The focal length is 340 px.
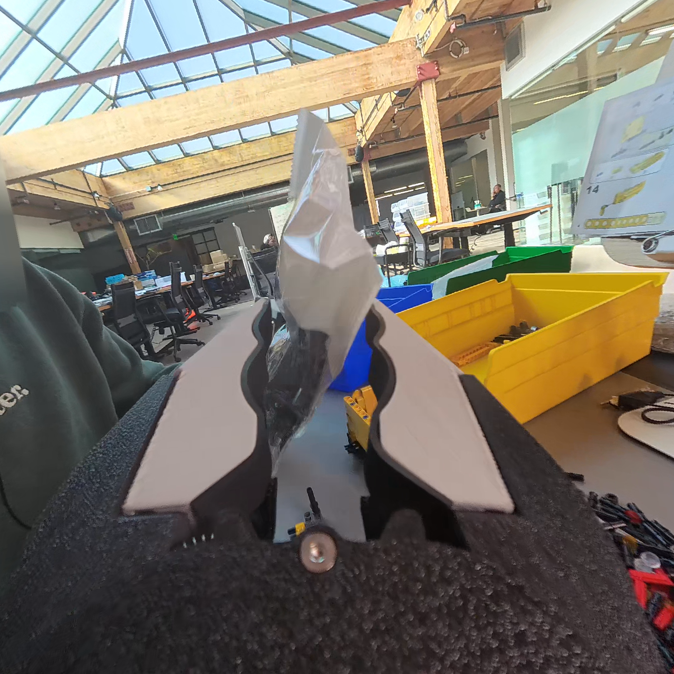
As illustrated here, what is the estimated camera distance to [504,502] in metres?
0.064

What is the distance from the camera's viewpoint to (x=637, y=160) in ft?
1.019

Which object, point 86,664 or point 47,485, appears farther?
point 47,485

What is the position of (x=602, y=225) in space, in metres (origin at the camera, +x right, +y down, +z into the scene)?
(0.260, -0.109, 0.342)

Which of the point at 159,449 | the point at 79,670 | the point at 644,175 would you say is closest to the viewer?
the point at 79,670

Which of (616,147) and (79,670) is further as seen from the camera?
(616,147)

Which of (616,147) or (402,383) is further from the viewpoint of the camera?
(616,147)

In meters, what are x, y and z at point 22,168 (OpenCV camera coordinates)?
(-4.530, -2.431, 4.597)

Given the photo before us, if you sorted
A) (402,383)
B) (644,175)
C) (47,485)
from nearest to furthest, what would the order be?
(402,383)
(47,485)
(644,175)

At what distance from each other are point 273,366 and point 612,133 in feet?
1.335

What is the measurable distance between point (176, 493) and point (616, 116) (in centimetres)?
46.6

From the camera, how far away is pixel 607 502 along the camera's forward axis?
0.251 m

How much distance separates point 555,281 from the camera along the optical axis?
520 mm

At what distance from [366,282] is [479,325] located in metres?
0.508

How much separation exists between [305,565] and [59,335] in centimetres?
39.6

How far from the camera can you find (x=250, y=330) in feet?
0.362

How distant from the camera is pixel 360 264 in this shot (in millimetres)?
109

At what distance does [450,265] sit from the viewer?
0.875m

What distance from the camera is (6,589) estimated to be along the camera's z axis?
8.07 inches

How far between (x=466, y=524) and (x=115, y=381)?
1.520 feet

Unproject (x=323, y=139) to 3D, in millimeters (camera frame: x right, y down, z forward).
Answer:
(-5, -72, 122)

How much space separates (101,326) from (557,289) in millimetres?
634

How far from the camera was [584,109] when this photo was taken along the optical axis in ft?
14.330
